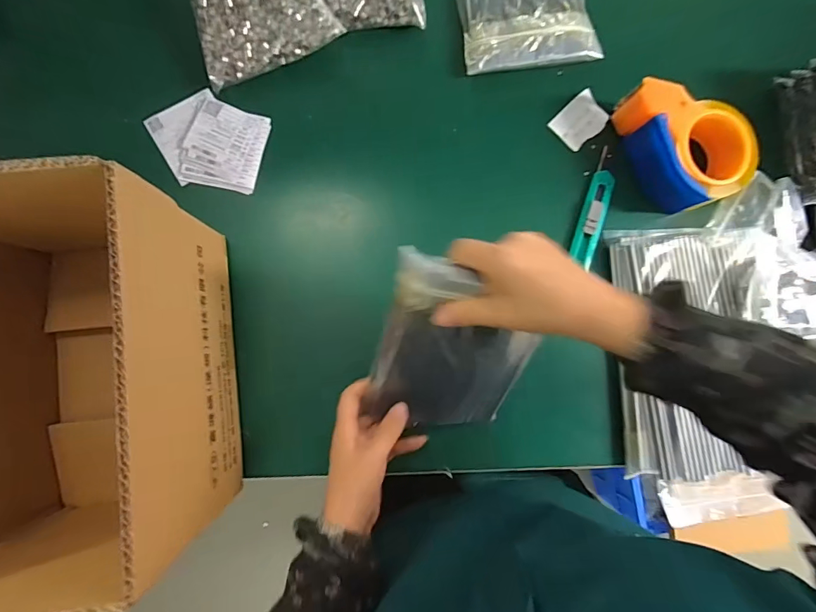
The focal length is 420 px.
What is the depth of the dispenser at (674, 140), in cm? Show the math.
Edges: (649, 77), (705, 203)
Real size: about 14.5 cm
Apparent size = sqrt((705 - 649)^2 + (203 - 77)^2) = 138 px
Depth = focal length * real size / apparent size = 420 * 14.5 / 138 = 44.1 cm
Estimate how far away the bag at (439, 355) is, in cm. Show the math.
Edges: (450, 261), (410, 429)
Real size: about 14.8 cm
Apparent size = sqrt((450 - 410)^2 + (429 - 261)^2) = 173 px
Depth = focal length * real size / apparent size = 420 * 14.8 / 173 = 35.9 cm
